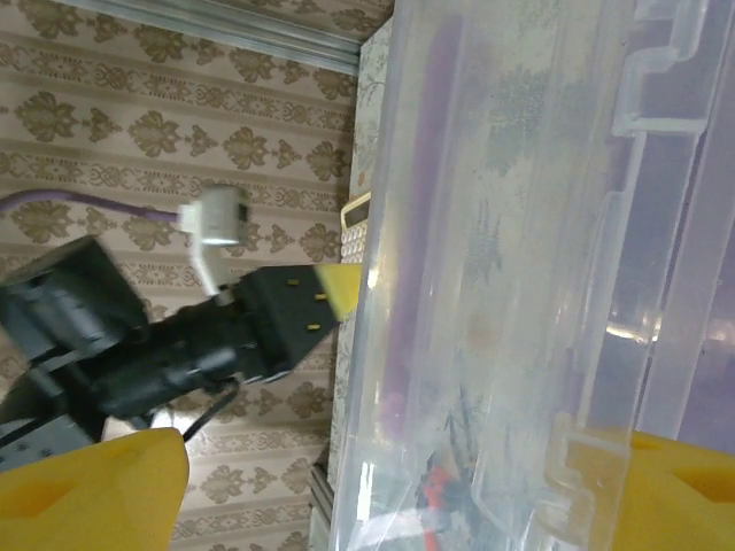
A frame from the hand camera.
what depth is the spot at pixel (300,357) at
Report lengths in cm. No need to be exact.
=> roughly 26 cm
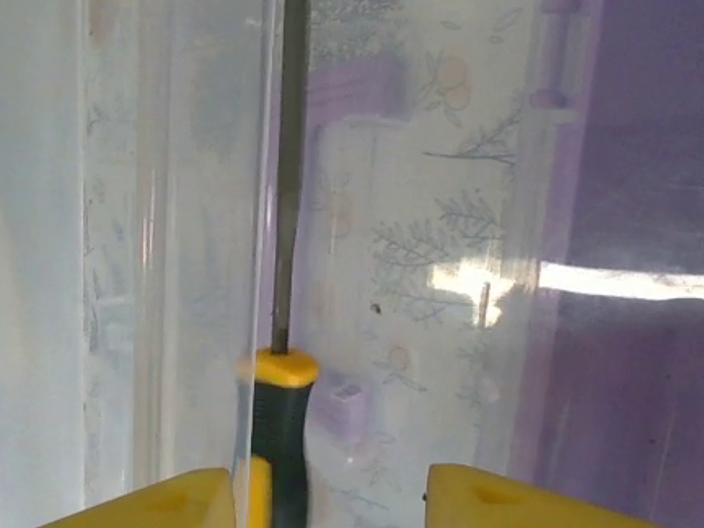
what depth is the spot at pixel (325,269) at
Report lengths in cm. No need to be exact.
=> roughly 24 cm
